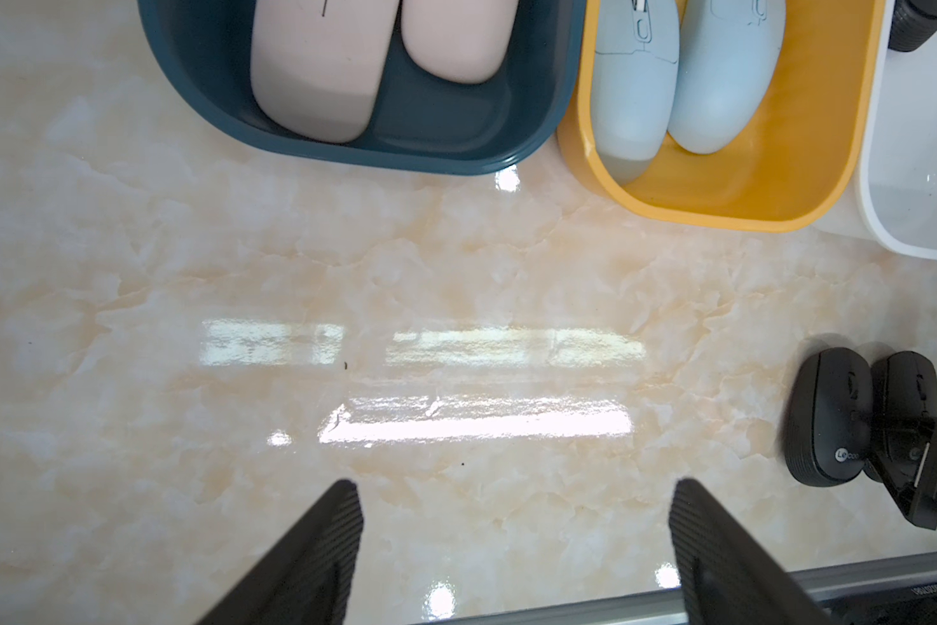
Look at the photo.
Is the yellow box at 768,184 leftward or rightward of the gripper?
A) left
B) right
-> B
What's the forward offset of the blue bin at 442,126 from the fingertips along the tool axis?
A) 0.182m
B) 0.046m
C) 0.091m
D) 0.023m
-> A
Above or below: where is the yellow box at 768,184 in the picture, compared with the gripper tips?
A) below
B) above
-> B
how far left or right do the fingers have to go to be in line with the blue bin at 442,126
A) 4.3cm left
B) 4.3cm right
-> A
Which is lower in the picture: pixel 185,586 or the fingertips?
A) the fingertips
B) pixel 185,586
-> B
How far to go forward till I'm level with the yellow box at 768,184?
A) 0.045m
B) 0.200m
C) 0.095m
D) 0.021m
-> B
